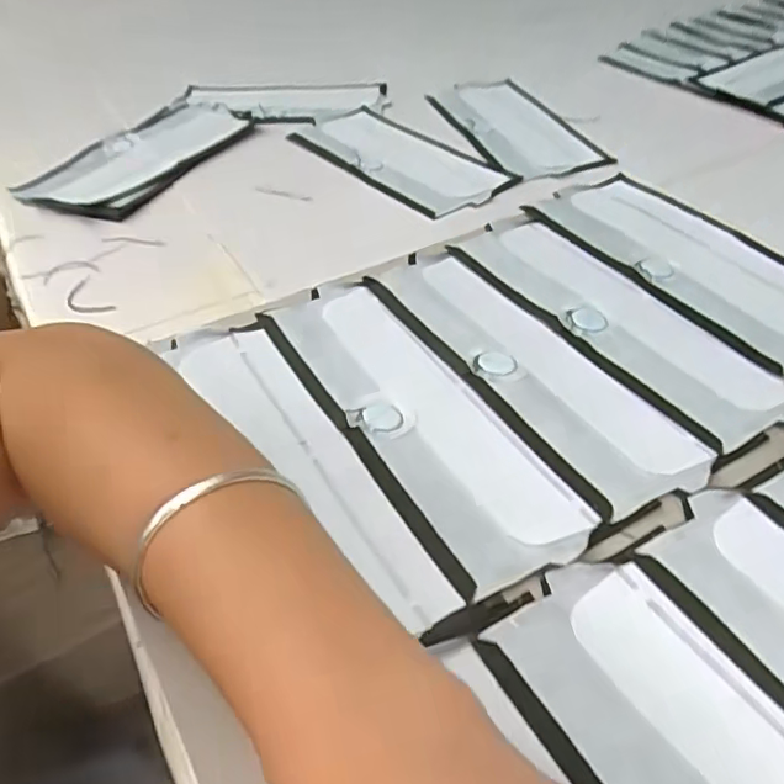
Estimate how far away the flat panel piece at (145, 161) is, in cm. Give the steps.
Edge pixels: (9, 190), (252, 120)
True size ≈ 24.9 cm
Size in the image = √((252 − 9)² + (190 − 120)²) = 253 px
Focal length ≈ 690 px
Depth = focal length × true size / size in the image = 690 × 24.9 / 253 = 67.9 cm
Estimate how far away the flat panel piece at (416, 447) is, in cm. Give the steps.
Edge pixels: (303, 302), (541, 566)
True size ≈ 19.2 cm
Size in the image = √((541 − 303)² + (566 − 302)²) = 355 px
Depth = focal length × true size / size in the image = 690 × 19.2 / 355 = 37.3 cm
